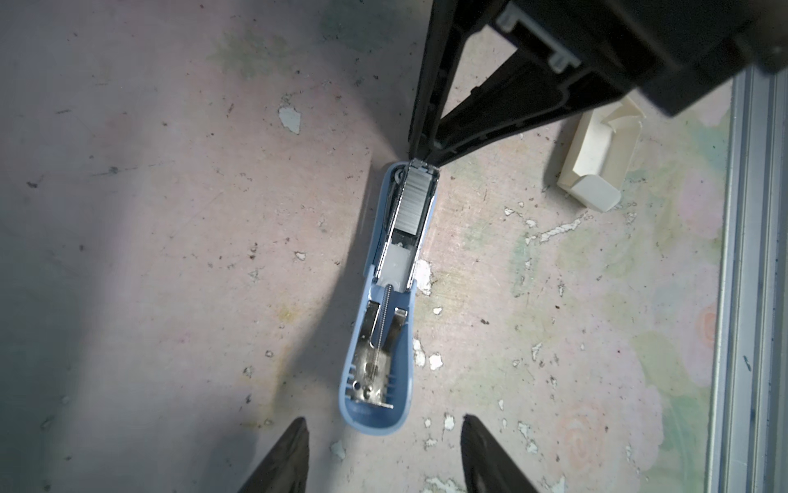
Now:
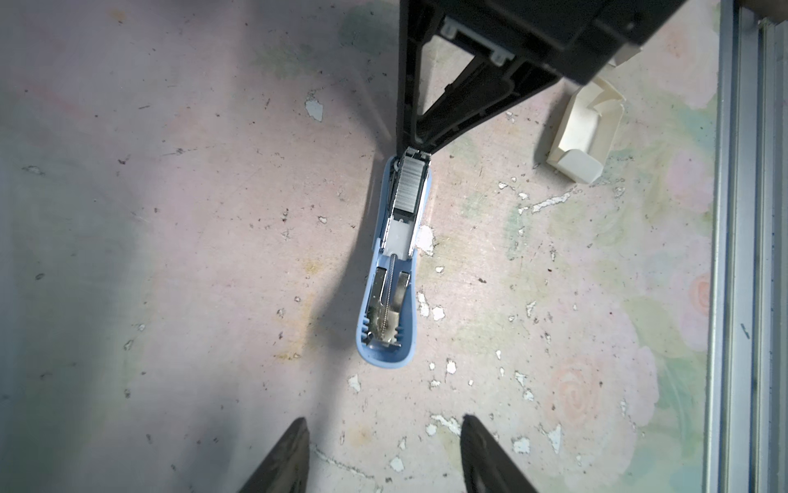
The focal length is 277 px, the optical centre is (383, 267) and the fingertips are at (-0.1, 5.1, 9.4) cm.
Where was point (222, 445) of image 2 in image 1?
out of view
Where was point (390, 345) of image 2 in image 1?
[381, 406]
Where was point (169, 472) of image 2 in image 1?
out of view
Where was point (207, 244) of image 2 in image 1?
[152, 290]
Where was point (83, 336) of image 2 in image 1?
out of view
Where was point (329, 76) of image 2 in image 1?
[309, 77]
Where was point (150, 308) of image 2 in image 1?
[76, 375]
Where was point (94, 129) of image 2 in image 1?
out of view
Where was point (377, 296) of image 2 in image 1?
[367, 335]
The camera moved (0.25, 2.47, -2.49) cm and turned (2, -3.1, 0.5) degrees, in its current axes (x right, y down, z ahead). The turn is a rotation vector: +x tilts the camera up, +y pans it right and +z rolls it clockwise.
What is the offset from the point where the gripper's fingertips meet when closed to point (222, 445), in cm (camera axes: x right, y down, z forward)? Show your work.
Same point in image 1: out of view, so can't triangulate
Estimated depth ≈ 13.8 cm
Right of the camera ≈ -8.0 cm
Down from the camera ≈ 8.2 cm
Offset = (right, down, depth) - fingertips = (-8.0, 8.2, 13.8) - (-0.1, 5.1, 9.4) = (-7.9, 3.1, 4.4) cm
If I closed now, would that point be between the fingertips? no
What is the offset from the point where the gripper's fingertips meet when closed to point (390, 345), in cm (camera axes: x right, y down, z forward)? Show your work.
Same point in image 1: (381, 406)
Lens distortion: small
Corrected for the turn = (381, 406) rotated by (-2, 3.1, -0.5) degrees = (397, 418)
Shift in y = 418 - 345 = 73 px
Pixels from centre = 418 - 267 = 151 px
Depth = (focal length * move down - pixels from centre * move ahead) / shift = (277 * 2.47 - 151 * (-2.49)) / 73 = (684.19 - (-375.99)) / 73 = 1060.18 / 73 = 14.5 cm
Right of the camera ≈ 0.4 cm
Down from the camera ≈ 3.8 cm
Offset = (right, down, depth) - fingertips = (0.4, 3.8, 14.5) - (-0.1, 5.1, 9.4) = (0.5, -1.3, 5.1) cm
If I closed now, would that point be between the fingertips? no
